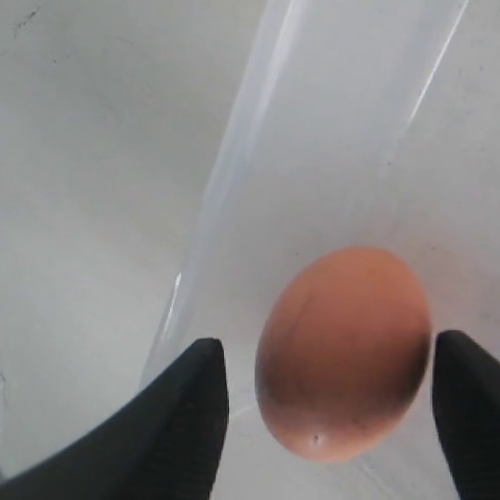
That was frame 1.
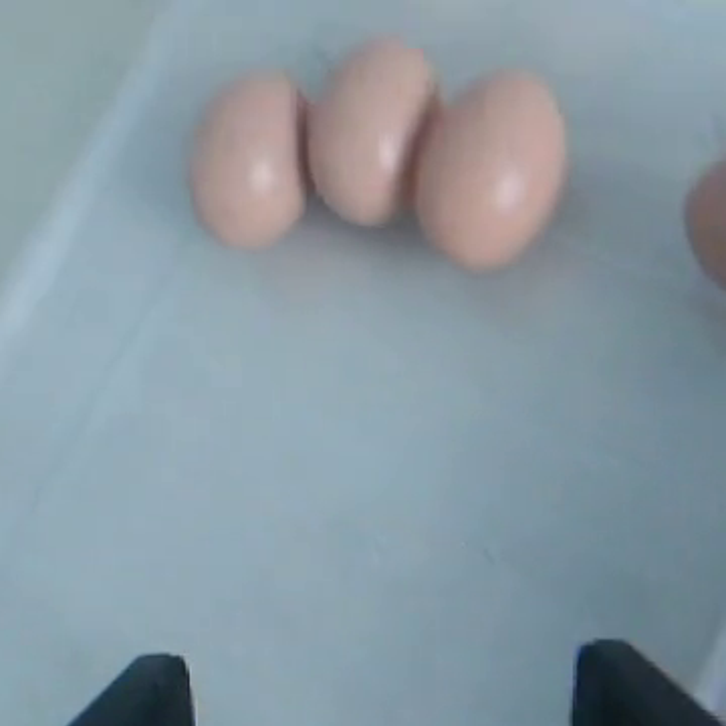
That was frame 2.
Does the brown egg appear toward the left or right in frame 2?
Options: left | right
left
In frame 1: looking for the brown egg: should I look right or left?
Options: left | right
right
